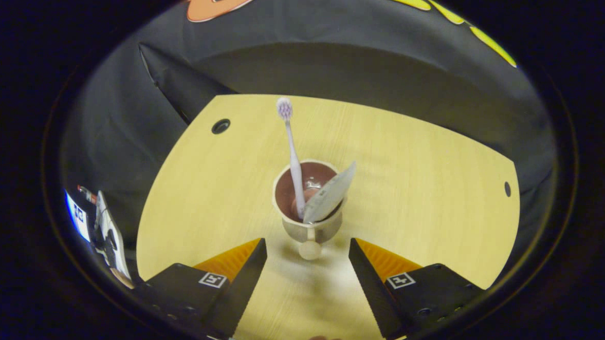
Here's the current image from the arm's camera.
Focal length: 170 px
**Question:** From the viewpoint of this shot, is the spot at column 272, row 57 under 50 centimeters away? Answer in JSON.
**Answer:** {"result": true}

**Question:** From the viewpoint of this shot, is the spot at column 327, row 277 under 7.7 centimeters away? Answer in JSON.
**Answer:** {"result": false}

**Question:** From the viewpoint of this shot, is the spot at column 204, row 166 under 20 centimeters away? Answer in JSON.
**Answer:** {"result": false}

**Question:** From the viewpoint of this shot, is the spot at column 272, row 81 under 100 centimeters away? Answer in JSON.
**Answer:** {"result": true}

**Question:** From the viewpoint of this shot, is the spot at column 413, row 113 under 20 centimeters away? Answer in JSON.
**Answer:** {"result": false}

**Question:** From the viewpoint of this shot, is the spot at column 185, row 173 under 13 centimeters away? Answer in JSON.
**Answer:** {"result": false}

